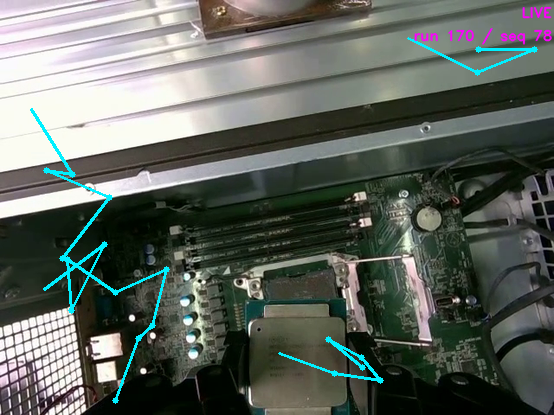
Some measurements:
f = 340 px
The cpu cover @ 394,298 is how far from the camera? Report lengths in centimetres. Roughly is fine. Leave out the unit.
28
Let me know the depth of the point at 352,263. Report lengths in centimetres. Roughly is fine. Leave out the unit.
27
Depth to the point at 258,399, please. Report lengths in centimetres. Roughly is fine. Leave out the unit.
14
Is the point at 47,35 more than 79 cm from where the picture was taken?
nope
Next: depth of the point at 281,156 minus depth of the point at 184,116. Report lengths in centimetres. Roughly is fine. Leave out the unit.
-18
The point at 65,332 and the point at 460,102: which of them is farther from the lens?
point at 65,332
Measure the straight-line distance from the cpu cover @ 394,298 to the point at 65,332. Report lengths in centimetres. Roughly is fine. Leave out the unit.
24
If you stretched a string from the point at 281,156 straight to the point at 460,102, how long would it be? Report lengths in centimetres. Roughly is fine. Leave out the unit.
7
